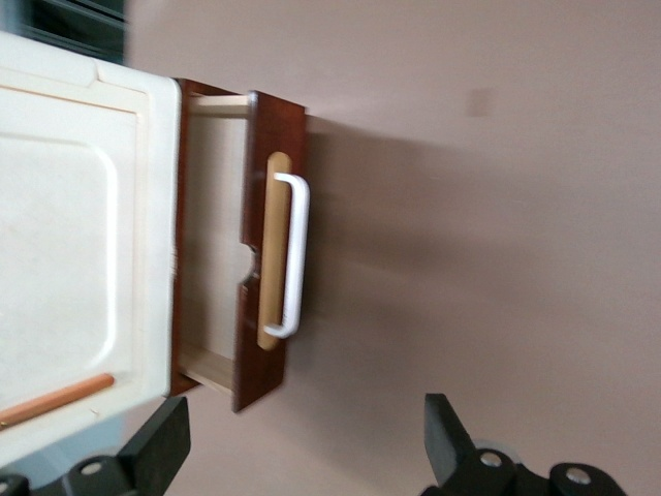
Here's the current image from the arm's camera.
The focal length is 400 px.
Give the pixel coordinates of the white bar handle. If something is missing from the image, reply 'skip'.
x=294, y=255
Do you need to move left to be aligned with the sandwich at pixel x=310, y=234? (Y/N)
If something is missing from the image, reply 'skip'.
skip
